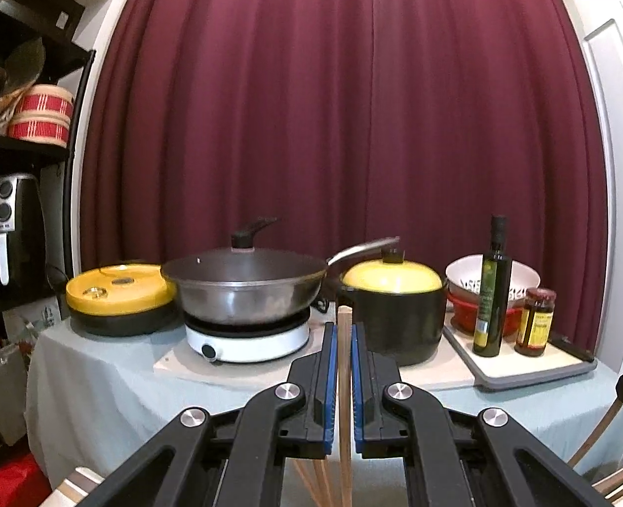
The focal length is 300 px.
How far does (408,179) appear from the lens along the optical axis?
828 millimetres

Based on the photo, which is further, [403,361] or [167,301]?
[167,301]

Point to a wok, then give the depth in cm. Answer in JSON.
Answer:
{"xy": [246, 283], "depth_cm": 45.2}

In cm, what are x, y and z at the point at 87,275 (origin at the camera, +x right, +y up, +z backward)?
(-56.7, -5.3, -60.9)

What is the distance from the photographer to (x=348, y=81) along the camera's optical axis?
2.744ft

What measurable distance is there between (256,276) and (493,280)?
411 millimetres

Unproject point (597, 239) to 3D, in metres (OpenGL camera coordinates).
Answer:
(0.840, 0.046, -0.601)

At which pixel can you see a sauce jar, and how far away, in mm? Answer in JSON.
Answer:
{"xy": [535, 322], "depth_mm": 446}

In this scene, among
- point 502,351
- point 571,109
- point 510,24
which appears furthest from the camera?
point 510,24

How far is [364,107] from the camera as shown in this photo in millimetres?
819

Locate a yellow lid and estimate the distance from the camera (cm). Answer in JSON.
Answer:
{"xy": [391, 276], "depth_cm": 51.2}

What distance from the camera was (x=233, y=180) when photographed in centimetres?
90.9

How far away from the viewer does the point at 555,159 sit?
0.677 meters

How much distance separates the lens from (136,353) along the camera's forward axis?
0.492 meters

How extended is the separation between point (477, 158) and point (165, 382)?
3.246ft

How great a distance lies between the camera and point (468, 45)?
732mm

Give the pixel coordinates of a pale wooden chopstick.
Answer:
(344,382)

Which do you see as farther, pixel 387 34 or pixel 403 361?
pixel 387 34

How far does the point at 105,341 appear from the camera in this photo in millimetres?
487

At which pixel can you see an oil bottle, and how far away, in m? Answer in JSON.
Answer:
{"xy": [492, 293], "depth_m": 0.473}

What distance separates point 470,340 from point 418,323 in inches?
6.70

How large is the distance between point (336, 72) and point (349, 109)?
0.139 m
